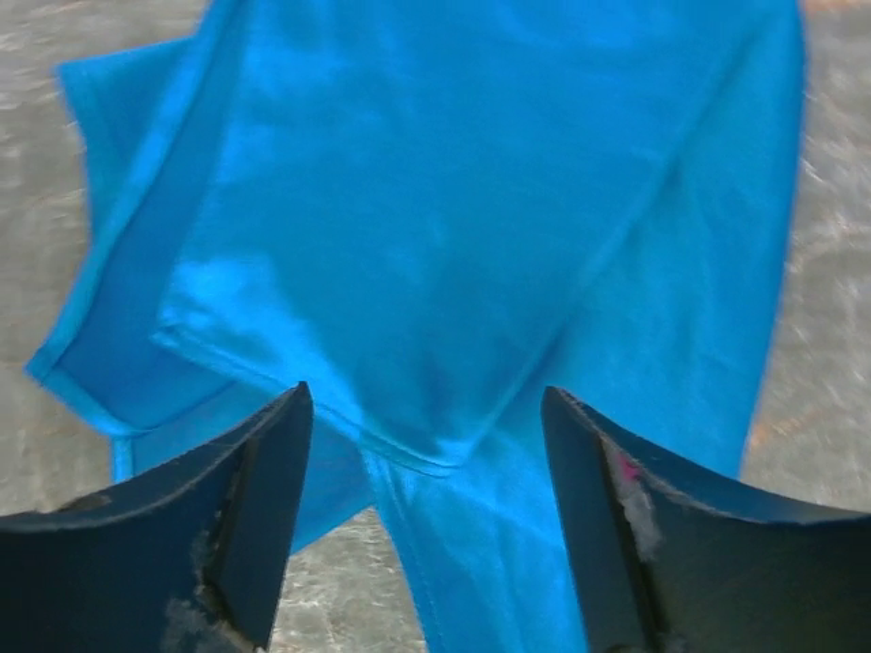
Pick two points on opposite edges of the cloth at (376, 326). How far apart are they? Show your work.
Physical span ≈ 28.1 cm
Edge pixels: (56, 326), (772, 326)
Span in pixels = 772 − 56 = 716 px
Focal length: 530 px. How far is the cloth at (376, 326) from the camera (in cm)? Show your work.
Depth = focal length × physical span ÷ span in pixels = 530 × 28.1 ÷ 716 = 20.8 cm
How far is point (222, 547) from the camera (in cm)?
8.5
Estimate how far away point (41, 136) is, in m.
0.21
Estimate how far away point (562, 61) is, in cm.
19.0
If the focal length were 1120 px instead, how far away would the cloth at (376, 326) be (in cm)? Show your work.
Depth = focal length × physical span ÷ span in pixels = 1120 × 28.1 ÷ 716 = 44.0 cm
